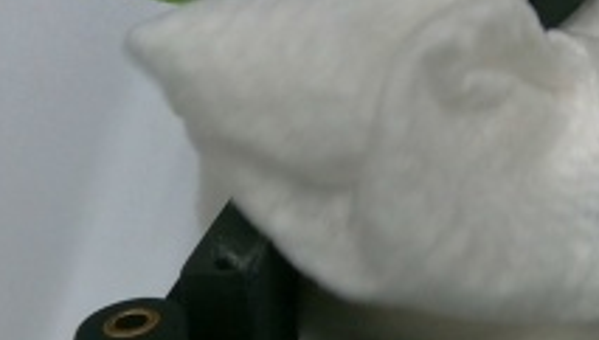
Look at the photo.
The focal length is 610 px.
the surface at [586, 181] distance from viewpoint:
7 cm
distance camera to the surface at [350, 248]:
7 cm
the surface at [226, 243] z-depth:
8 cm
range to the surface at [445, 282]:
7 cm
